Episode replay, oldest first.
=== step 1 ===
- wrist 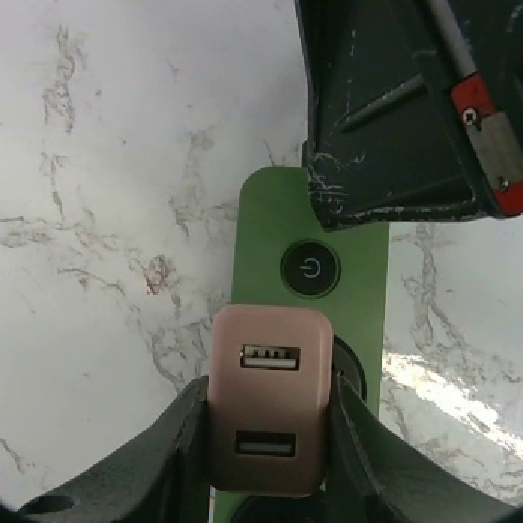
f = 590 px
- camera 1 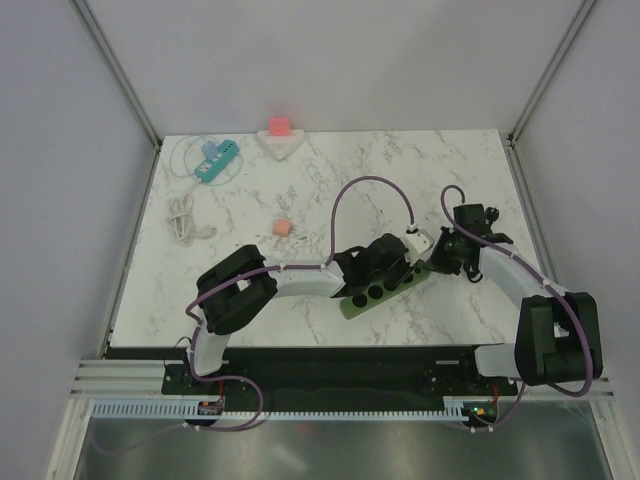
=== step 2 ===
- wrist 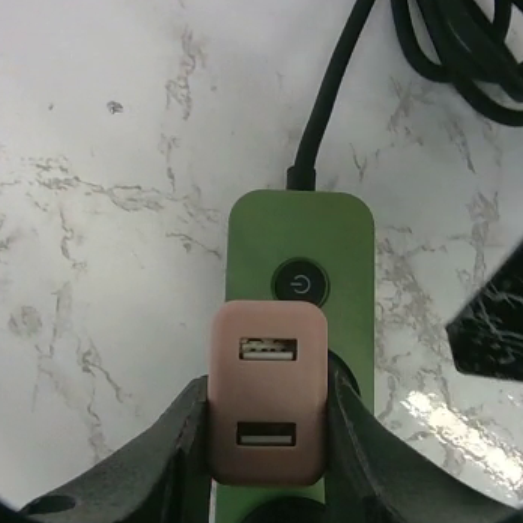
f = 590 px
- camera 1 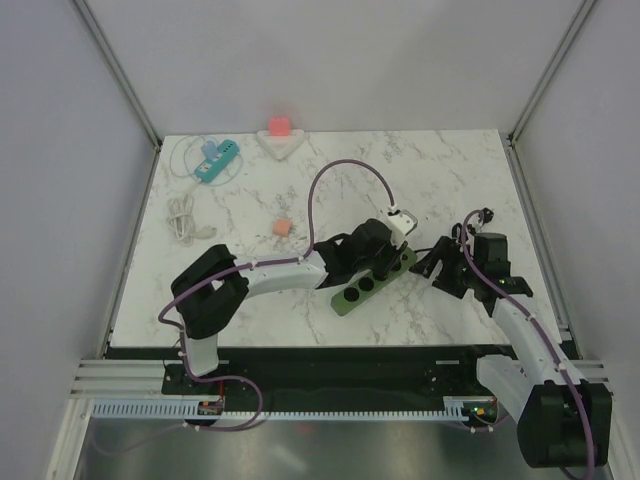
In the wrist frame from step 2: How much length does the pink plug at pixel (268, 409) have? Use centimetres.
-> 4 cm
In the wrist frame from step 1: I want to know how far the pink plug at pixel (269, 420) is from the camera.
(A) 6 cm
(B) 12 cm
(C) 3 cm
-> (B)
